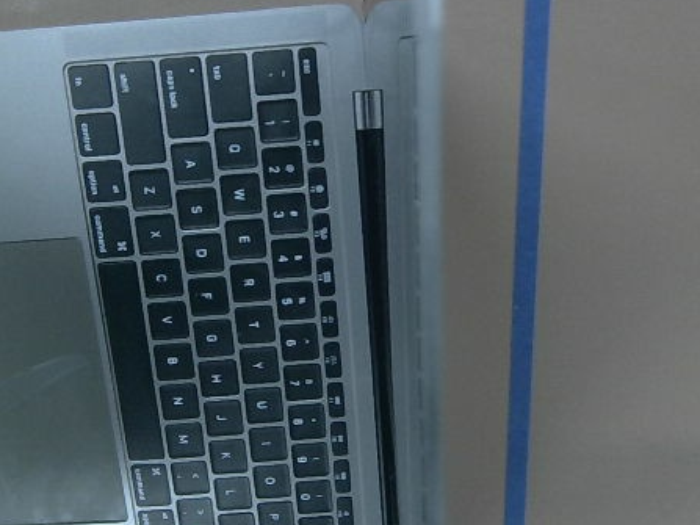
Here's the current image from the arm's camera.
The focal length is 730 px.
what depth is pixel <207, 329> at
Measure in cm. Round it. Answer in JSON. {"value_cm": 30}
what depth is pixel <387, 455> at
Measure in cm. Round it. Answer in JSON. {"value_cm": 32}
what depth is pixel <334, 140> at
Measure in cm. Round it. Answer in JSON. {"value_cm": 29}
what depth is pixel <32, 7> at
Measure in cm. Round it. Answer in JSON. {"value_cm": 28}
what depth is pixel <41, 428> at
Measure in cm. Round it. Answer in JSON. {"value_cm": 32}
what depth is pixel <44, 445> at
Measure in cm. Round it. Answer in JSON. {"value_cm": 32}
